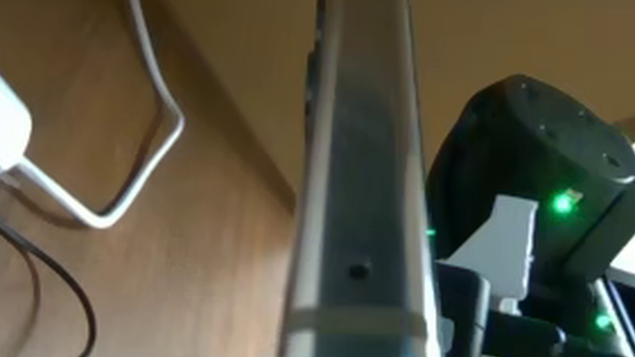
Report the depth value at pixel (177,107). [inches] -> Depth: 28.1 inches.
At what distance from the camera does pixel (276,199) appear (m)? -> It's roughly 0.900 meters from the lens.
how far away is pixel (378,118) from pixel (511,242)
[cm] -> It's about 9.9 centimeters.
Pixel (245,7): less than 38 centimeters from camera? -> No
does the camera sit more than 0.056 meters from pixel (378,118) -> Yes
